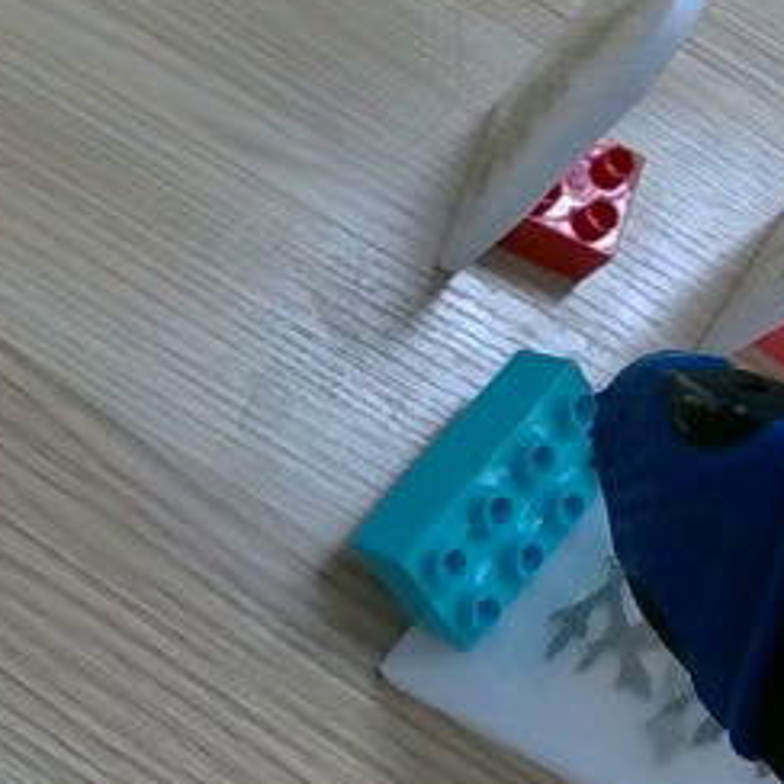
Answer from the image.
Input: Set the gripper width for the teal brick: how wide is it? [centimeters]
Output: Roughly 4cm
Input: What distance is there between the teal brick at (480, 509) and the flat-lying card at (563, 711)? [centimeters]
Output: Roughly 5cm
Input: How much length does the teal brick have? [centimeters]
Output: Roughly 7cm
Input: From the camera, how far is the flat-lying card? [centimeters]
Output: Roughly 26cm
